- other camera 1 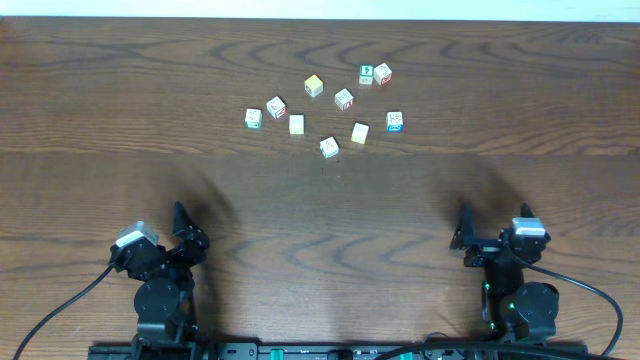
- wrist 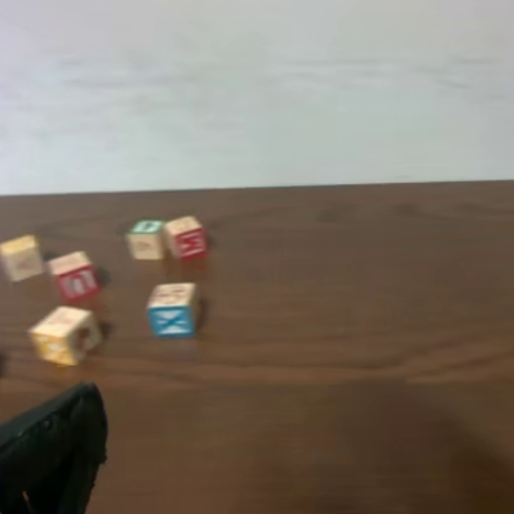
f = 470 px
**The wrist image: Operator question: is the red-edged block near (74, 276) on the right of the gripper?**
no

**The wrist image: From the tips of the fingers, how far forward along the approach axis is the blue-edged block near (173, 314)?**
23.3 cm

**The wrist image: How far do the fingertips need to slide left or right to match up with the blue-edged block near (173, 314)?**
left by 12.0 cm

